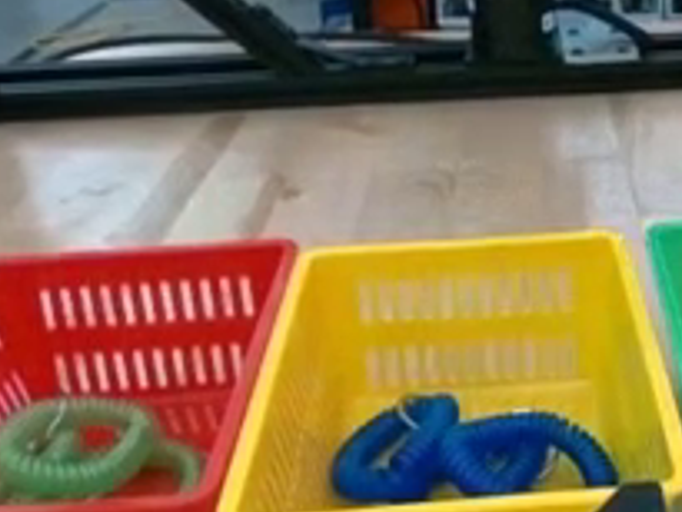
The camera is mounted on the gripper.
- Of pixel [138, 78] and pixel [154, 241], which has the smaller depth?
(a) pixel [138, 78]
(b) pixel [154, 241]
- b
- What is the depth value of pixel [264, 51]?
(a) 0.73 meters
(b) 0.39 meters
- a
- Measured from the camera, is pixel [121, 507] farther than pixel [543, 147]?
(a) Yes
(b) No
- b
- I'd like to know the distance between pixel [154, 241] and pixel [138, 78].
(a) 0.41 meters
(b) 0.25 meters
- b
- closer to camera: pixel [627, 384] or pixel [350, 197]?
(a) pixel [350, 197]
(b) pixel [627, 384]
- b
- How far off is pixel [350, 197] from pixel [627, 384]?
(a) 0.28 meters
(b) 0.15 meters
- a
